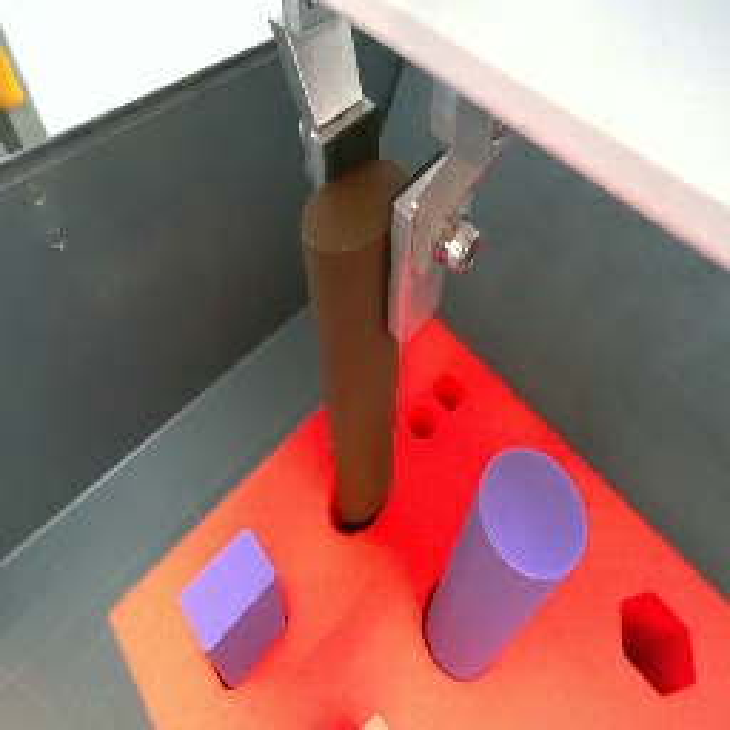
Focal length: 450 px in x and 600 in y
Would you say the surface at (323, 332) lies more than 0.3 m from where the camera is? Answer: nope
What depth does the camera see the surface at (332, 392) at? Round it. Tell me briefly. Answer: Roughly 0.16 m from the viewpoint.
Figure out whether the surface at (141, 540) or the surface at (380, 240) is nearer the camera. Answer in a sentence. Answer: The surface at (380, 240) sits closer.
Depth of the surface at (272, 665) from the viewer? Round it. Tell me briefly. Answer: 0.20 m or so.
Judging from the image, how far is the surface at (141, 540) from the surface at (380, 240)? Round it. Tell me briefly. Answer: Around 0.24 m.
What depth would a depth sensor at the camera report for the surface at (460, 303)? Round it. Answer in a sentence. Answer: That's 0.33 m.
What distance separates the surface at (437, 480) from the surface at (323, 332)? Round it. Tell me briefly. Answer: 0.14 m
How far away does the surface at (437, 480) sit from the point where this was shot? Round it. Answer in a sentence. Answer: It's about 0.25 m away.
